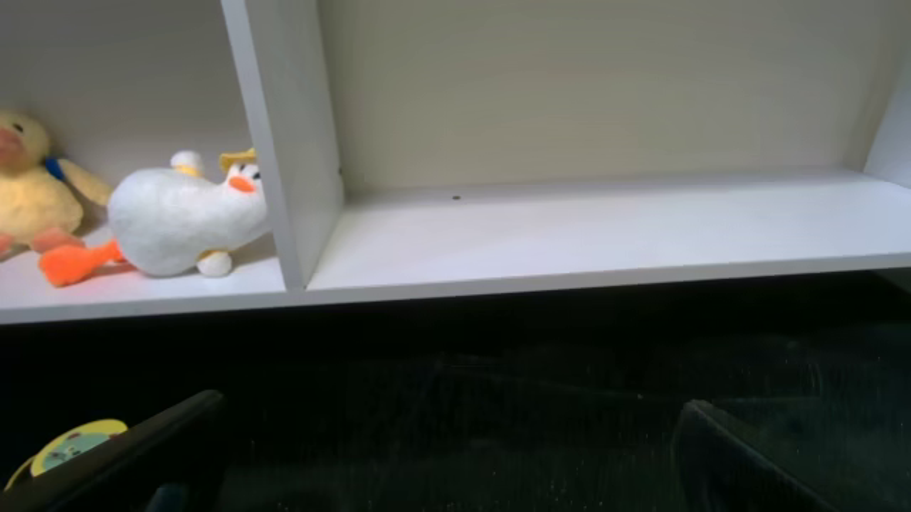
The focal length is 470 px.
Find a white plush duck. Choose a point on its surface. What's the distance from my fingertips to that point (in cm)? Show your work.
Where the fingertips would meet: at (454, 403), depth ≈ 9.9 cm
White plush duck: at (185, 219), depth ≈ 31.5 cm
Forward = object depth − fingertip depth = 31.5 − 9.9 = 21.6 cm
Right of the fingertips ≈ -18.2 cm
Down from the fingertips ≈ -5.8 cm
Total distance = √(forward² + right² + down²) = √(21.6² + (-18.2)² + (-5.8)²) = 28.8 cm
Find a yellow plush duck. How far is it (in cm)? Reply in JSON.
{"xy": [39, 205], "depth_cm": 37.8}
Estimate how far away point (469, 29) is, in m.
0.415
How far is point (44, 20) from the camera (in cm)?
37.7
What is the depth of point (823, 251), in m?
0.336
